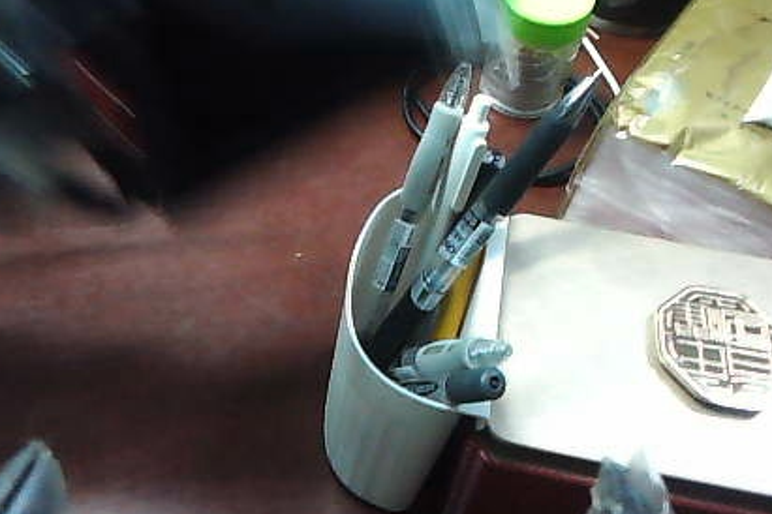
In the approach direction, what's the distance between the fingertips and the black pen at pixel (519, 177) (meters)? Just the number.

0.175

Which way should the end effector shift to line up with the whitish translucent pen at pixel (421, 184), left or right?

right

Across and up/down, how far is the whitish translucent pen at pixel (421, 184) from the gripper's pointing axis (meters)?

right 0.012 and down 0.087

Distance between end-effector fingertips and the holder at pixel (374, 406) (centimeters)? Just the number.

19.0

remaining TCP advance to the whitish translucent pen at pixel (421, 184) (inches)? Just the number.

7.2

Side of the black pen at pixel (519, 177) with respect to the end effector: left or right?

right

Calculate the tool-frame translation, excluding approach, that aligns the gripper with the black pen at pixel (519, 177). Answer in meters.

right 0.045 and down 0.077

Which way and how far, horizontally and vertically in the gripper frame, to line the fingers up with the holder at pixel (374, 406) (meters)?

left 0.003 and down 0.138

